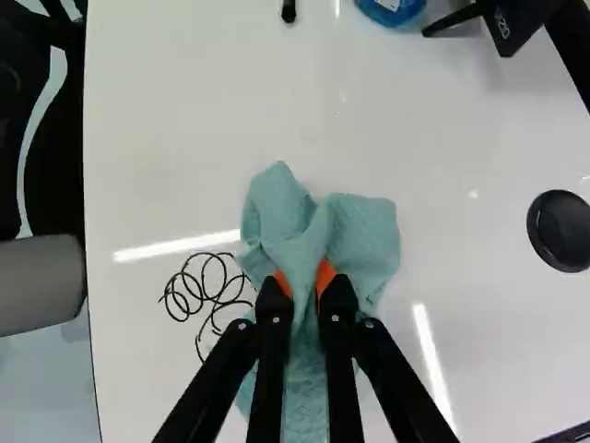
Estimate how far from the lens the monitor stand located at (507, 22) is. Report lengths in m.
0.201 meters
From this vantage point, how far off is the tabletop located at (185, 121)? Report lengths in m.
0.249 meters
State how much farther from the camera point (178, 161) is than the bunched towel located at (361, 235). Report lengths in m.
0.064 meters
